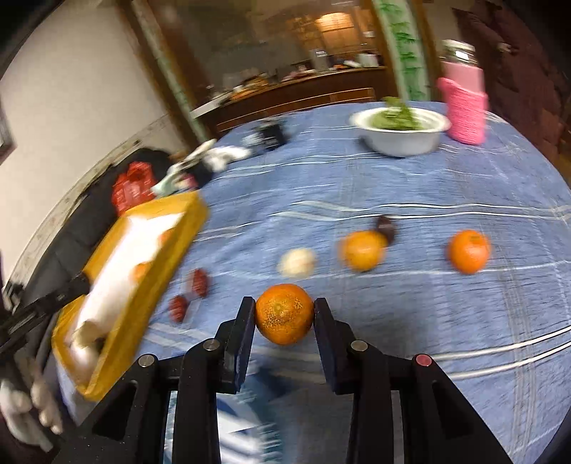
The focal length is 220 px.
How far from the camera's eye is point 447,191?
19.7 cm

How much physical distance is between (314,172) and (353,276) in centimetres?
18.6

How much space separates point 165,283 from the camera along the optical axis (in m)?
0.235

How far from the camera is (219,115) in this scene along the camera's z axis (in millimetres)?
1179

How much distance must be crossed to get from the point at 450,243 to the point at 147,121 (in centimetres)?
197.9

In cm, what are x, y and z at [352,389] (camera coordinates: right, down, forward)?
(2.4, 4.9, 6.1)

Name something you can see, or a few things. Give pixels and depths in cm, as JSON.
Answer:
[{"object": "blue checked tablecloth", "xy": [428, 186], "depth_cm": 21.3}, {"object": "small dark fruit", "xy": [386, 227], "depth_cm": 17.4}]

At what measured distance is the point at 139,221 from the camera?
392mm

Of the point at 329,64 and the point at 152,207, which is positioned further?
the point at 329,64

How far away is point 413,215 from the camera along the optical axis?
19.4 cm

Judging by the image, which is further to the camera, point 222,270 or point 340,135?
point 340,135

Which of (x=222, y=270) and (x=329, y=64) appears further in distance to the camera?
(x=329, y=64)

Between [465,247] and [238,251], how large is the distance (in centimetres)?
21.3

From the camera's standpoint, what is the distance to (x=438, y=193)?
0.658 feet

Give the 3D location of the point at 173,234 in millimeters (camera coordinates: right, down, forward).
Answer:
(-138, -15, 254)

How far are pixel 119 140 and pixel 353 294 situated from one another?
1.780m

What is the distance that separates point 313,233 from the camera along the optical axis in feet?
0.728

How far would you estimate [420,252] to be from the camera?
6.46 inches
